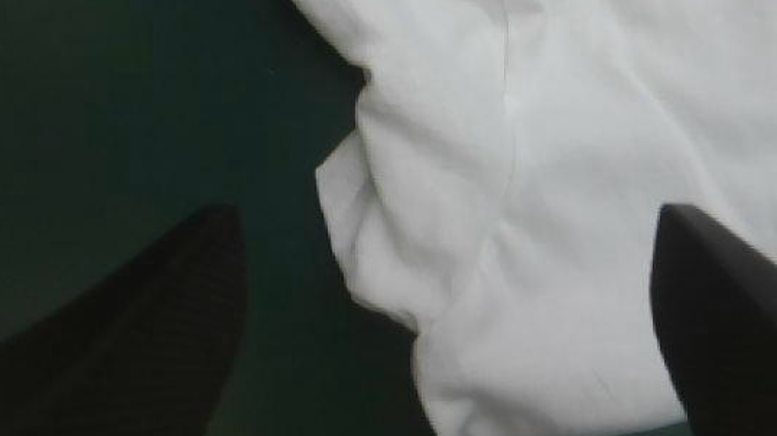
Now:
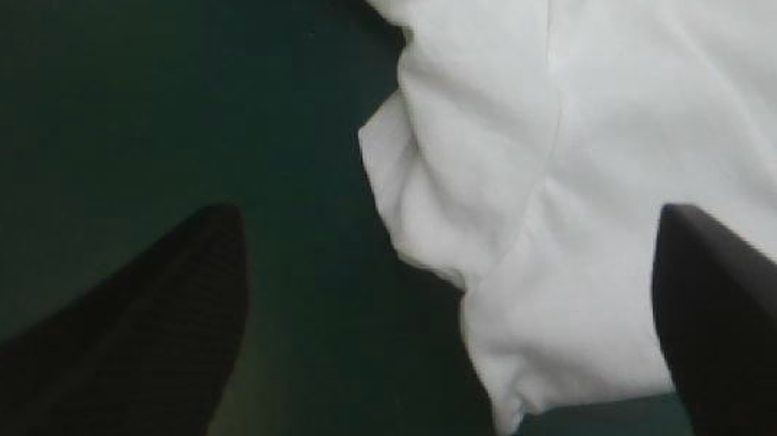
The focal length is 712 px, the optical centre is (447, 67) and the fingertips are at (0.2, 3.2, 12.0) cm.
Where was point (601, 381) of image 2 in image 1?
[551, 424]
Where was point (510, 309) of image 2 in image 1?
[462, 353]
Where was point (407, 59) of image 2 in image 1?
[366, 100]
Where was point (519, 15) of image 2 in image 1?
[476, 57]
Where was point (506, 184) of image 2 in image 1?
[460, 225]
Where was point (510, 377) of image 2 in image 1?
[461, 421]
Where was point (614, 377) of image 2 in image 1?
[564, 420]
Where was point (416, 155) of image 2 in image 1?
[372, 195]
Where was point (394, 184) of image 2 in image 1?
[350, 224]
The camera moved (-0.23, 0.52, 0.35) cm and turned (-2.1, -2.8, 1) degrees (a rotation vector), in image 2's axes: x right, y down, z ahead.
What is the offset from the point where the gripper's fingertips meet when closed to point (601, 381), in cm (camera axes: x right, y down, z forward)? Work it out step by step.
Same point in image 1: (551, 424)
Lens distortion: small, but there's too little parallax to triangulate reliably
Depth by eye ≈ 21.7 cm
Right of the camera = (x − centre x) × depth / focal length = (601 − 447) × 21.7 / 712 = 4.7 cm
Down from the camera = (y − centre y) × depth / focal length = (381 − 67) × 21.7 / 712 = 9.6 cm
Offset = (right, down, depth) − fingertips = (4.7, 9.6, 21.7) − (0.2, 3.2, 12.0) = (4.5, 6.4, 9.7) cm
Between the fingers? no
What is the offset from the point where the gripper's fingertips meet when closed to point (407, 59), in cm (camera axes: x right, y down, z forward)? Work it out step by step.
Same point in image 1: (366, 100)
Lens distortion: small
Corrected for the turn = (366, 100) rotated by (2.1, 2.8, -1) degrees = (402, 75)
Disparity in y = 75 − 59 = 16 px
Pixels from centre = 75 − 67 = 8 px
Depth = (focal length × move down − pixels from centre × move ahead) / disparity = (712 × 0.52 − 8 × 0.35) / 16 = (370.24 − 2.8) / 16 = 367.44 / 16 = 23.0 cm
Right of the camera = (x − centre x) × depth / focal length = (407 − 447) × 23.0 / 712 = -1.3 cm
Down from the camera = (y − centre y) × depth / focal length = (59 − 67) × 23.0 / 712 = -0.3 cm
Offset = (right, down, depth) − fingertips = (-1.3, -0.3, 23.0) − (0.2, 3.2, 12.0) = (-1.5, -3.5, 11.0) cm
Between the fingers? no
